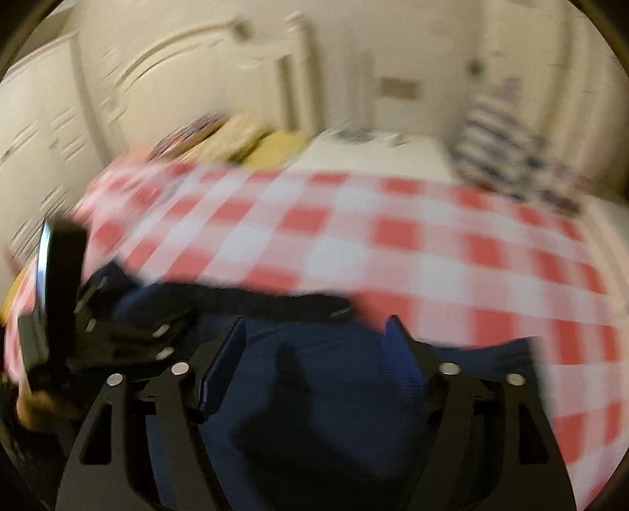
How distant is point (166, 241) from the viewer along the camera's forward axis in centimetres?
30.4

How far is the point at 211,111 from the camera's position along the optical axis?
3.144 ft

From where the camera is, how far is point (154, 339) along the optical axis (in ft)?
0.453

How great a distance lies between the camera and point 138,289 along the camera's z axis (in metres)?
0.211

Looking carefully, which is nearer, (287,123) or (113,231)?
(113,231)

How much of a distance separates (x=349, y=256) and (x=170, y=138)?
97.9 centimetres

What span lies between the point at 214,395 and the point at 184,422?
0.023 meters

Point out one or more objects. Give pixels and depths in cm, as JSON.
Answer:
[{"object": "headboard", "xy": [204, 74], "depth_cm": 80.1}]

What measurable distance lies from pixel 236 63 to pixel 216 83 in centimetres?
14.6

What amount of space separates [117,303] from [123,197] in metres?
0.283

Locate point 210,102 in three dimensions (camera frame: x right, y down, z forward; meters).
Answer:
(-0.517, -0.770, 0.920)

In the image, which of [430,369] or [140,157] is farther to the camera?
[140,157]

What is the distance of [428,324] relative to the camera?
0.618 feet

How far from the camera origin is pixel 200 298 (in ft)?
0.663

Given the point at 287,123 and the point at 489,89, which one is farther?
the point at 287,123

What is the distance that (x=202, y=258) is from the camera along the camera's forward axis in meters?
0.271

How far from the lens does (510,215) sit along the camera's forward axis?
0.896ft

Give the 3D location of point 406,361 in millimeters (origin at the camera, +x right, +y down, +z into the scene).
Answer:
(36, 40, 85)
